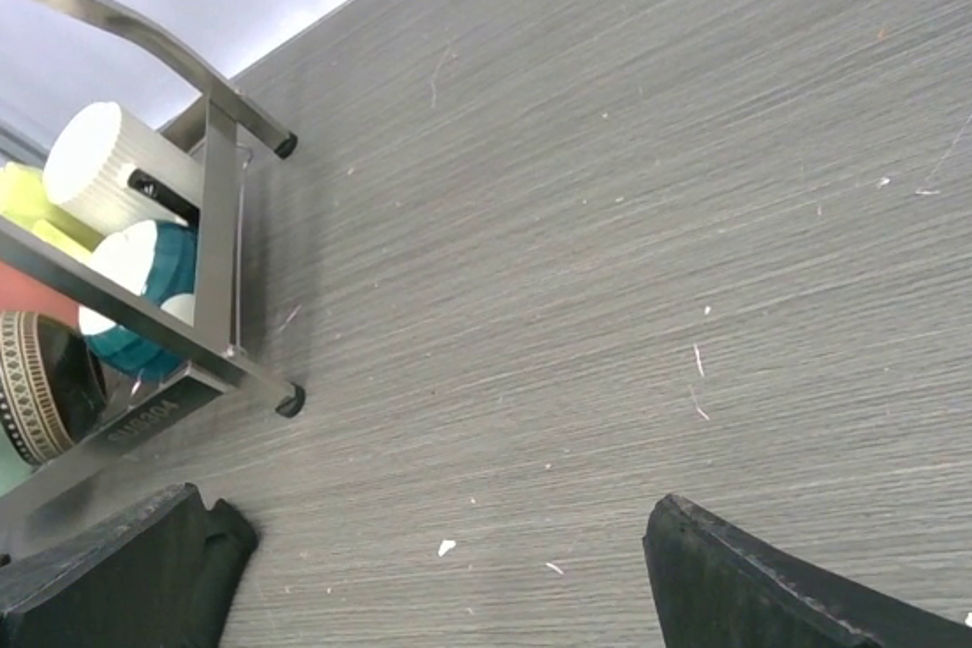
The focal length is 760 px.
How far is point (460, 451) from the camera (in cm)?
40.7
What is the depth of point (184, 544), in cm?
14.1
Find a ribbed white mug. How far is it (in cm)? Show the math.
Pixel: (106, 147)
Edge pixels: (89, 224), (157, 132)
Span in the image = √((157 − 89)² + (224 − 132)²) = 114 px
True span ≈ 8.2 cm
Depth = focal length × true span / span in the image = 760 × 8.2 / 114 = 54.7 cm
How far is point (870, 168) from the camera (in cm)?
32.3
